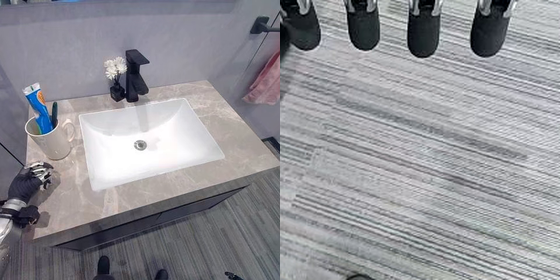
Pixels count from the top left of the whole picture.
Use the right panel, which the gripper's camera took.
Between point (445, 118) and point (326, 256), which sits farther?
point (445, 118)

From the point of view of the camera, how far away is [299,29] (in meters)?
0.158

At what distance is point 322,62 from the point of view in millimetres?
705

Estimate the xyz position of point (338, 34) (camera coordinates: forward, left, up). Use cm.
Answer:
(72.2, 14.4, 18.5)

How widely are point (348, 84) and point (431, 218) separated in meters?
0.262

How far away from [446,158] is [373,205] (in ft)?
0.442

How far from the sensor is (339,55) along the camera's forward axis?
0.709 meters

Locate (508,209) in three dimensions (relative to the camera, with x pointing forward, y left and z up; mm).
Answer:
(629, -130, -104)

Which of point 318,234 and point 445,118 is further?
point 445,118

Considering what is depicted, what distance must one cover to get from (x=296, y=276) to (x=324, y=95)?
0.290m

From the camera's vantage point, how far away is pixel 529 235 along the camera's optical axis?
617 mm

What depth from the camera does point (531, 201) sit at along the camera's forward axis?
0.633 m

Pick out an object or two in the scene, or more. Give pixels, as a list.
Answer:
- striped floor (542, 190)

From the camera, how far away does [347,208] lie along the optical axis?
62.4cm

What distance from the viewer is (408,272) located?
0.596 metres

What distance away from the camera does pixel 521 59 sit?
0.711 meters

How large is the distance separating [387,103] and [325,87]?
109 mm
